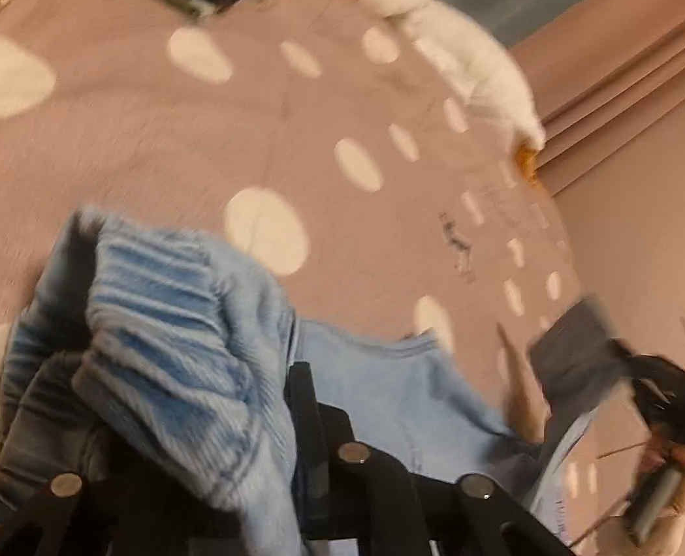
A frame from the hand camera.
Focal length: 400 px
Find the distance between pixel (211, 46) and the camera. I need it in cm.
Depth: 32.0 cm.
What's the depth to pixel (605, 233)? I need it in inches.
The depth is 57.4 in.
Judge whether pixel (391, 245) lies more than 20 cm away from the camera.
Yes.
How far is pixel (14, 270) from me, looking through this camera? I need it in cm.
Around 12.8 cm.
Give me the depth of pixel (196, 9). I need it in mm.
318 mm or so.
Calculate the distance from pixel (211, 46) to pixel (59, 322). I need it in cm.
About 31.5 cm.
